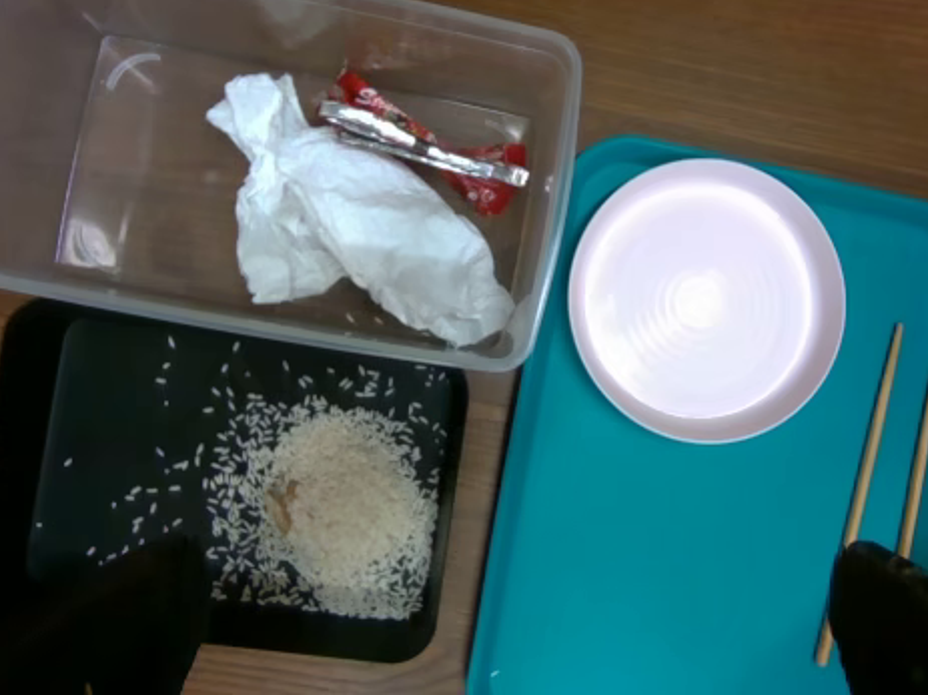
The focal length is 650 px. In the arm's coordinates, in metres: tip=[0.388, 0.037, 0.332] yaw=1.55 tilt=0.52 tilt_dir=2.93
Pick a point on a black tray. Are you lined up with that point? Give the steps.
Black tray: pixel (101, 427)
Where the gripper would land: (468, 415)
Error right in the picture ≈ -0.231 m
Error up in the picture ≈ -0.008 m
Picture right, in the arm's axes = (cos(yaw), sin(yaw)) = (cos(1.55), sin(1.55)) = (0.021, 1.000)
Picture up, in the arm's axes = (-sin(yaw), cos(yaw)) = (-1.000, 0.021)
Move = error right * picture right + error up * picture up = -0.231 * (0.021, 1.000) + (-0.008) * (-1.000, 0.021) = (0.003, -0.231) m
Goal = tip + move = (0.388, 0.037) + (0.003, -0.231) = (0.391, -0.194) m
Length of the move = sqrt(0.003^2 + (-0.231)^2) = 0.231 m
Lined up (within 0.02 m)? 0.231 >= 0.02, so no
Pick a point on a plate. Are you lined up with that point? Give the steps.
Plate: pixel (706, 271)
Where the gripper would land: (468, 415)
Error right in the picture ≈ 0.161 m
Error up in the picture ≈ 0.098 m
Picture right, in the arm's axes = (cos(yaw), sin(yaw)) = (cos(1.55), sin(1.55)) = (0.021, 1.000)
Picture up, in the arm's axes = (-sin(yaw), cos(yaw)) = (-1.000, 0.021)
Move = error right * picture right + error up * picture up = 0.161 * (0.021, 1.000) + 0.098 * (-1.000, 0.021) = (-0.095, 0.163) m
Goal = tip + move = (0.388, 0.037) + (-0.095, 0.163) = (0.293, 0.200) m
Length of the move = sqrt((-0.095)^2 + 0.163^2) = 0.189 m
Lined up (within 0.02 m)? 0.189 >= 0.02, so no
